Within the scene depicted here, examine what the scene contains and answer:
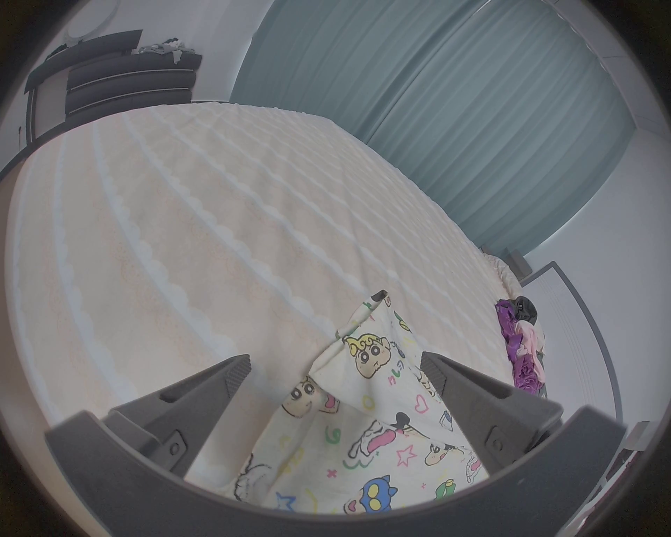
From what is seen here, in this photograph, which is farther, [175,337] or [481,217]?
[481,217]

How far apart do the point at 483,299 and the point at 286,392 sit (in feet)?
2.287

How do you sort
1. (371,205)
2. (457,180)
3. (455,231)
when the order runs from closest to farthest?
(371,205), (455,231), (457,180)

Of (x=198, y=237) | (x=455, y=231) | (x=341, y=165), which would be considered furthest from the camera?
(x=455, y=231)

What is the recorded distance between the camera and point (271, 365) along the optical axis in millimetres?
131

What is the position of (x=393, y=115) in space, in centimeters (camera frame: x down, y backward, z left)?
(-112.3, -104.3, -43.3)

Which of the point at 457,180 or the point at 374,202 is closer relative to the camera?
the point at 374,202

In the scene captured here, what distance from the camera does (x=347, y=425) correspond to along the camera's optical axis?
10.9 cm

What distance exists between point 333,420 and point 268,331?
3.51 inches

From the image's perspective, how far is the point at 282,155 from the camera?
34.4cm

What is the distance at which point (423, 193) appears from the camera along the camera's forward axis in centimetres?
98.5

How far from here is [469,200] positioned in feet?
3.858

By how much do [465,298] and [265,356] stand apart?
19.63 inches

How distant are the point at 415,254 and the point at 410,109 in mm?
1303

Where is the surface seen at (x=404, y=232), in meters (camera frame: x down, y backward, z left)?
(-0.089, -0.429, -0.175)

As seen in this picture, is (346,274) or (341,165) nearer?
(346,274)

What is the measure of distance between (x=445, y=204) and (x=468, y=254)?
28.97 inches

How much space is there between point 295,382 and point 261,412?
0.035 meters

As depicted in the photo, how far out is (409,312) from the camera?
25.8 centimetres

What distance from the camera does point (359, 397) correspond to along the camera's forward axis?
129 millimetres

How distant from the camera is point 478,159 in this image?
3.219ft

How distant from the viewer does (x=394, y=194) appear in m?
0.593

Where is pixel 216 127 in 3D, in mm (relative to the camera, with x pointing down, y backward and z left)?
(-313, -292, 261)
